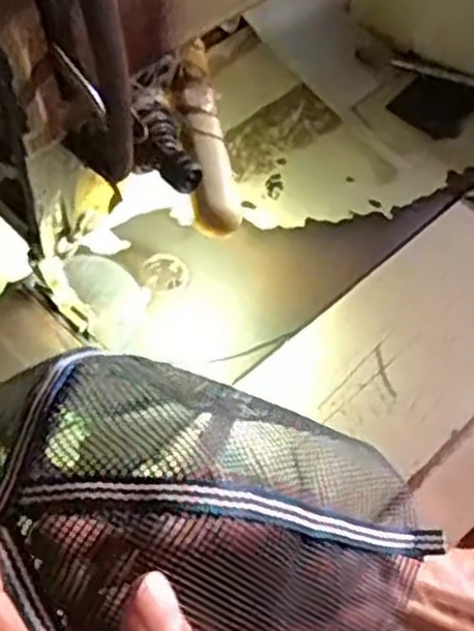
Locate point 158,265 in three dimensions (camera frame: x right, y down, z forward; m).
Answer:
(-0.040, -0.025, 0.424)

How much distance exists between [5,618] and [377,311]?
0.852 feet

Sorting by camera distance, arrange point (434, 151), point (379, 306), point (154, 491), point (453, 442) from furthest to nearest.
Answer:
point (434, 151), point (379, 306), point (453, 442), point (154, 491)

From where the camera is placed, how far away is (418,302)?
0.412 metres

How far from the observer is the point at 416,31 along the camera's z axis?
0.483 meters

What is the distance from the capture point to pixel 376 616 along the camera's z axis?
0.288 m

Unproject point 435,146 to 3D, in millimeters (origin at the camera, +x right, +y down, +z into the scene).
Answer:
(115, -97, 469)

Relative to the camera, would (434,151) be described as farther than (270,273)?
Yes

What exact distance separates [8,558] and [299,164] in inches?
11.92

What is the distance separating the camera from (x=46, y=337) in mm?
402

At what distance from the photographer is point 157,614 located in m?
0.200

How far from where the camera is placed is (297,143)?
47.1 centimetres

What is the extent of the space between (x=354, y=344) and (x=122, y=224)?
0.458ft

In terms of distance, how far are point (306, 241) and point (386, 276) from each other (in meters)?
0.048

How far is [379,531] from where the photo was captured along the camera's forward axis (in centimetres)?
28.6

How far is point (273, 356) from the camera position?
1.309 feet

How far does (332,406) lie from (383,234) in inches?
4.29

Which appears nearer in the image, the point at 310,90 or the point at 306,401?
the point at 306,401

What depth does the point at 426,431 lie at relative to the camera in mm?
375

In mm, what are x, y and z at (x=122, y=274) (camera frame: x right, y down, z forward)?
(-58, -20, 423)

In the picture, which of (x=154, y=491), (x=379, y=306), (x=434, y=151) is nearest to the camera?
(x=154, y=491)

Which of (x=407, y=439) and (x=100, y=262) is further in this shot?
(x=100, y=262)

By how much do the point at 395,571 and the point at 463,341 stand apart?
0.475 feet
